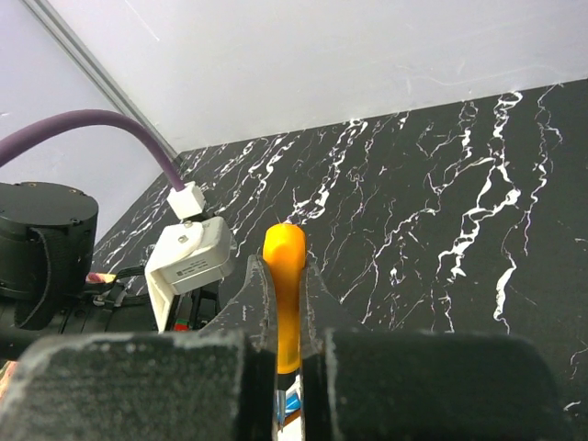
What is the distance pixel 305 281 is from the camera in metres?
0.114

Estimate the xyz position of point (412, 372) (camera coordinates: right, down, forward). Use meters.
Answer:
(0.011, 0.014, 0.033)

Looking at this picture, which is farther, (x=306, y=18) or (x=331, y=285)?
(x=306, y=18)

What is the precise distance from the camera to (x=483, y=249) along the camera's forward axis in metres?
0.312

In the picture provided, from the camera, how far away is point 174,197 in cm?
23.8

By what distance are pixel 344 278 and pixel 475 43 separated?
317mm

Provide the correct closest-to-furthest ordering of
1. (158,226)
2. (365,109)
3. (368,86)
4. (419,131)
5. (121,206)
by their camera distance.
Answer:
(419,131), (368,86), (365,109), (158,226), (121,206)

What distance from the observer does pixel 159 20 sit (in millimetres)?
598

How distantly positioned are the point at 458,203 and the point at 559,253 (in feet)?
0.338

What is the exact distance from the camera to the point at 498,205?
0.336m

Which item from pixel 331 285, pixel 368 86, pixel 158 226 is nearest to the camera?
pixel 331 285

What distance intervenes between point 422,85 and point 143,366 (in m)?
0.533

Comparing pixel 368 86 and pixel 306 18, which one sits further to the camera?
pixel 368 86

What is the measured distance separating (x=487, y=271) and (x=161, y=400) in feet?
1.037

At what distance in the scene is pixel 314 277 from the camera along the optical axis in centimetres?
11.9

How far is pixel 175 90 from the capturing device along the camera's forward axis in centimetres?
72.5

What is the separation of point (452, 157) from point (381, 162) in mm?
90

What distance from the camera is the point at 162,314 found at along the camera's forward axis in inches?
8.56

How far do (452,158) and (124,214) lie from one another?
680 mm

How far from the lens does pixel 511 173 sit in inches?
14.01

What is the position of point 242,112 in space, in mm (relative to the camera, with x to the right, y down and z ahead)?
(-107, -215, 691)

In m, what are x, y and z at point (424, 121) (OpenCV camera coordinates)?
(0.173, -0.140, 0.487)
